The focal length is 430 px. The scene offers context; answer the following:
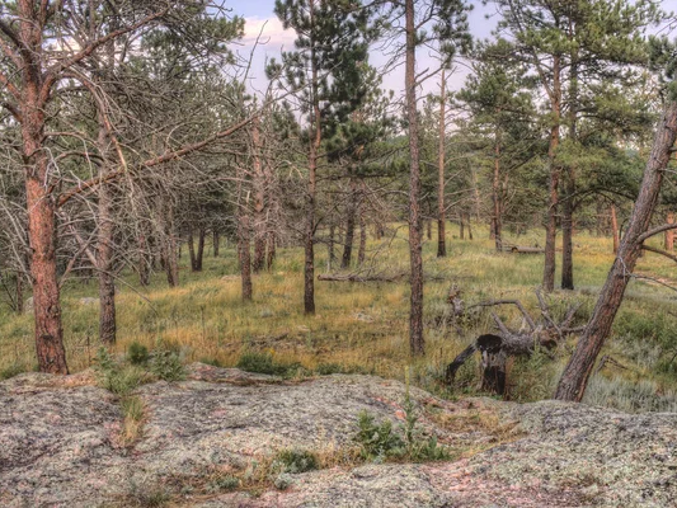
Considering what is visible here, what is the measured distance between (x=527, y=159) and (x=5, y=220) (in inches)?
645

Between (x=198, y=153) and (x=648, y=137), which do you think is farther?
(x=648, y=137)

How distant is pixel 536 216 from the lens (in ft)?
102

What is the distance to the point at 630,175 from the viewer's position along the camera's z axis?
10231mm

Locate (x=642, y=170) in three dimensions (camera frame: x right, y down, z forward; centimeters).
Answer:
(752, -206, 1028)

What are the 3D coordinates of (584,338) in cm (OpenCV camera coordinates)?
(353, 121, 597)

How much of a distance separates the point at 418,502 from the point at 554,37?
14.1 m

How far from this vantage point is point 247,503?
7.93 feet

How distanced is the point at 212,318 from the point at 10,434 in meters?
9.87

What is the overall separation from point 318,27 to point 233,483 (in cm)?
1313

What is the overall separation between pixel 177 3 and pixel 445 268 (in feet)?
57.4

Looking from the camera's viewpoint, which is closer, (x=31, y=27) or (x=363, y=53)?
(x=31, y=27)

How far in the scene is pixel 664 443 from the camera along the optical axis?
2.42 meters

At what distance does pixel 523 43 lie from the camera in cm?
1376

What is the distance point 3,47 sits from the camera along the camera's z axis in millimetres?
4234

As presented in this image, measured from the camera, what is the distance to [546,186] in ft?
59.7

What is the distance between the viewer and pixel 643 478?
2.15m

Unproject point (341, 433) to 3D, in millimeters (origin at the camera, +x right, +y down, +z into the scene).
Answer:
(23, 1450, 3435)

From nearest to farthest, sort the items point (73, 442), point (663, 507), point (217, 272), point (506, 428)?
1. point (663, 507)
2. point (73, 442)
3. point (506, 428)
4. point (217, 272)

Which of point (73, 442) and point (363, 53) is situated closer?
point (73, 442)

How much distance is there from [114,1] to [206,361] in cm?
543

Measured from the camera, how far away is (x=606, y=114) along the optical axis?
13906 mm

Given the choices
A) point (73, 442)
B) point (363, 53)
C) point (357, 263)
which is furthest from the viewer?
point (357, 263)
